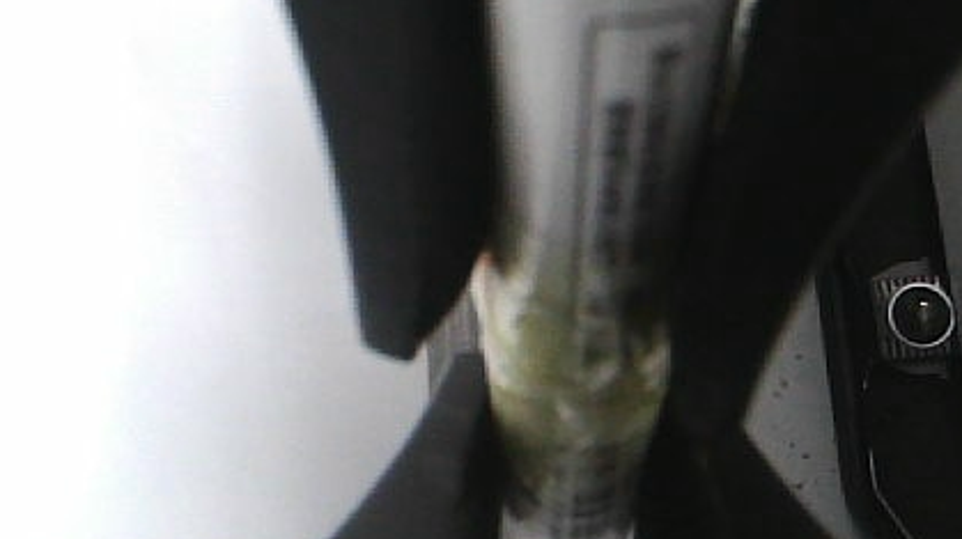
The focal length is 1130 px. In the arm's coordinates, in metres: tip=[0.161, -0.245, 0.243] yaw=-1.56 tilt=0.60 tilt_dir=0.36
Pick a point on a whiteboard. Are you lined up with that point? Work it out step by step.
Whiteboard: at (76, 189)
Where the gripper would land if lowered straight down: (575, 440)
Error right in the picture ≈ -0.112 m
Error up in the picture ≈ 0.035 m
Picture right, in the arm's axes = (cos(yaw), sin(yaw)) = (cos(-1.56), sin(-1.56)) = (0.011, -1.000)
Picture up, in the arm's axes = (-sin(yaw), cos(yaw)) = (1.000, 0.011)
Move = error right × picture right + error up × picture up = -0.112 × (0.011, -1.000) + 0.035 × (1.000, 0.011) = (0.034, 0.112) m
New position = tip + move = (0.161, -0.245) + (0.034, 0.112) = (0.195, -0.133) m
Length of the move = √(0.034² + 0.112²) = 0.117 m
Lined up (within 0.02 m)? 0.117 ≥ 0.02, so no
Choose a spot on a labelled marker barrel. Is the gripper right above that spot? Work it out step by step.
Labelled marker barrel: at (614, 28)
Where the gripper would land if lowered straight down: (575, 440)
Error right in the picture ≈ 0.012 m
Error up in the picture ≈ 0.026 m
Picture right, in the arm's axes = (cos(yaw), sin(yaw)) = (cos(-1.56), sin(-1.56)) = (0.011, -1.000)
Picture up, in the arm's axes = (-sin(yaw), cos(yaw)) = (1.000, 0.011)
Move = error right × picture right + error up × picture up = 0.012 × (0.011, -1.000) + 0.026 × (1.000, 0.011) = (0.026, -0.012) m
New position = tip + move = (0.161, -0.245) + (0.026, -0.012) = (0.187, -0.257) m
Length of the move = √(0.026² + (-0.012)²) = 0.029 m
Lined up (within 0.02 m)? 0.029 ≥ 0.02, so no
